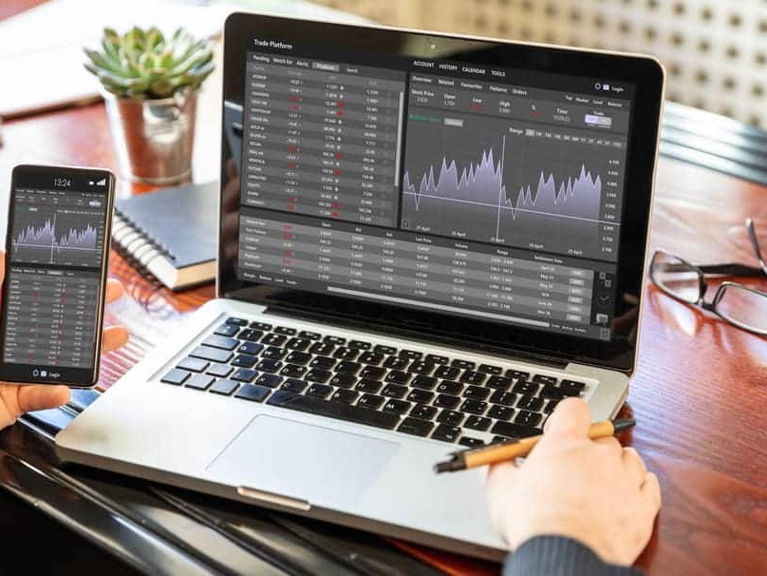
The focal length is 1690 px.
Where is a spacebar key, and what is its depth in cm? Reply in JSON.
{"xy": [333, 410], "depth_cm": 109.7}
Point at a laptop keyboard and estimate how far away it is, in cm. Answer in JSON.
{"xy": [371, 383], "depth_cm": 112.5}
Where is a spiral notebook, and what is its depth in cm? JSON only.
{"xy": [170, 234], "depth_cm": 132.8}
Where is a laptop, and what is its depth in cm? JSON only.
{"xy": [398, 275], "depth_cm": 118.4}
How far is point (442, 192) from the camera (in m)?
1.159
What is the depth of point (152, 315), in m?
1.253
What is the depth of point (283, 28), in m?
1.177
